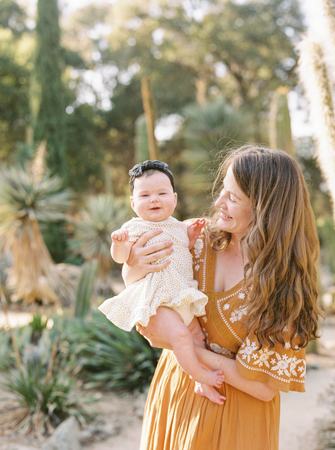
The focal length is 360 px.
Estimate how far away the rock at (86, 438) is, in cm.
396.9
